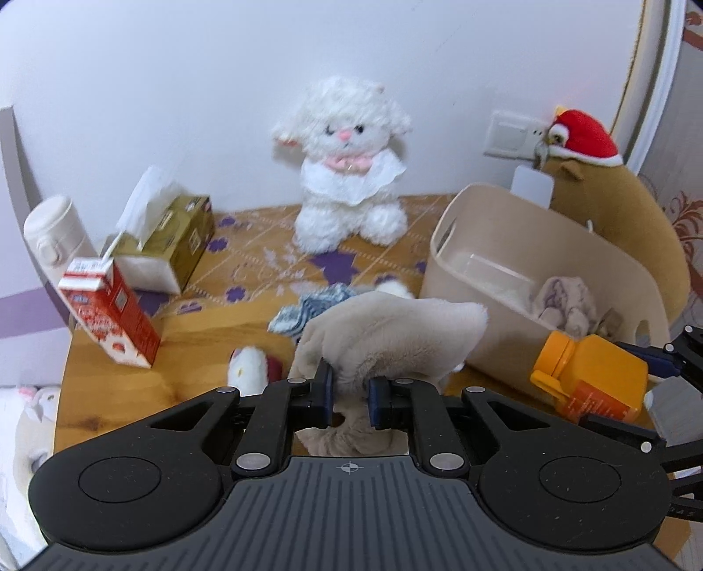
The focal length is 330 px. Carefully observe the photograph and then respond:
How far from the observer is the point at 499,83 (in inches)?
17.15

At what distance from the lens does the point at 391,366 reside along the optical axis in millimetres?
118

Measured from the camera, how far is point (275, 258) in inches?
17.11

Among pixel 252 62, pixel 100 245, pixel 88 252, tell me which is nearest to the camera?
pixel 88 252

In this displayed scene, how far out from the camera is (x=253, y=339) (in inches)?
13.63

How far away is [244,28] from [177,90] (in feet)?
0.40

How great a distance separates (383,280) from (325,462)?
0.36 metres

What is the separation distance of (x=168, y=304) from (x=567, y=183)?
0.67 m

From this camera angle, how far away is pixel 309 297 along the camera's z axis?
258 mm

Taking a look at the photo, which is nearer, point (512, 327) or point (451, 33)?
point (512, 327)

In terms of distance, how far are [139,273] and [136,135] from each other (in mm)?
204

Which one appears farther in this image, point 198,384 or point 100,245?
point 100,245

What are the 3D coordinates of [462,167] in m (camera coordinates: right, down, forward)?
(0.209, -0.224, 0.554)

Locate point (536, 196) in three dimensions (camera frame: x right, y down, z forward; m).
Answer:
(0.282, -0.138, 0.424)

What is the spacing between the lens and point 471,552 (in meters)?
0.04

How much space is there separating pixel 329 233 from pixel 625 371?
1.180 feet

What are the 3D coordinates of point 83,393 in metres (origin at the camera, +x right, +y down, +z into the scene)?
(-0.307, 0.121, 0.269)

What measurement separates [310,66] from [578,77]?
20.85 inches

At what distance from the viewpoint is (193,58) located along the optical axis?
1.016 ft

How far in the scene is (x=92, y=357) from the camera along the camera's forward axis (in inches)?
11.89

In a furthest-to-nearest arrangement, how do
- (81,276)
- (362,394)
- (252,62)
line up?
1. (252,62)
2. (81,276)
3. (362,394)

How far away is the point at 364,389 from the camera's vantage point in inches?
4.78

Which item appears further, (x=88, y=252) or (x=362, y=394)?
(x=88, y=252)
